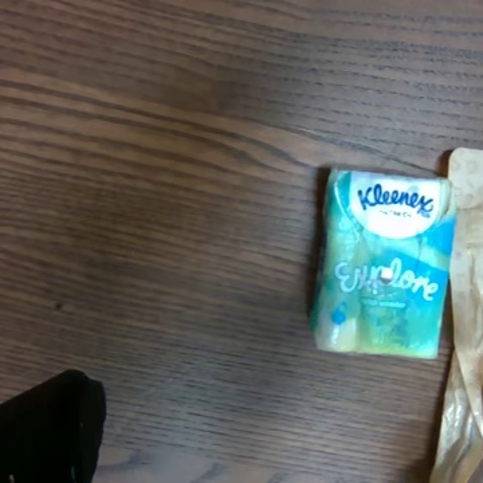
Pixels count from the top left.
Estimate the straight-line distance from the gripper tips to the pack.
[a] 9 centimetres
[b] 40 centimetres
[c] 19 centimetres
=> [a] 9 centimetres
